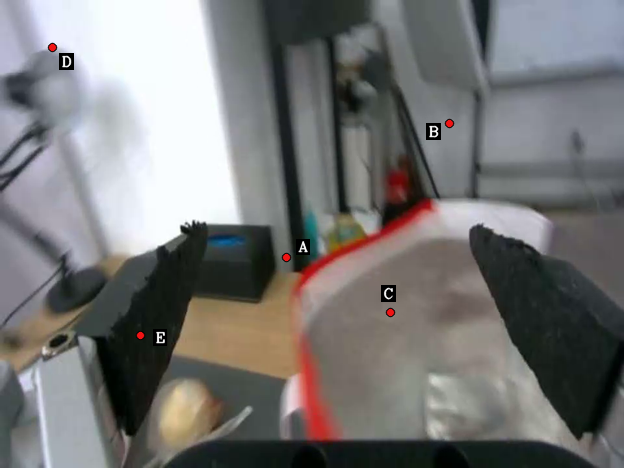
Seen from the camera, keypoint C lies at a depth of 27.9 cm.
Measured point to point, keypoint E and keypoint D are 104.4 cm apart.
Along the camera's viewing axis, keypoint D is 81.6 cm out.
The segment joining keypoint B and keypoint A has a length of 209.6 cm.
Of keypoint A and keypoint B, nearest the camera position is keypoint A.
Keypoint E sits 8.1 cm from the camera.
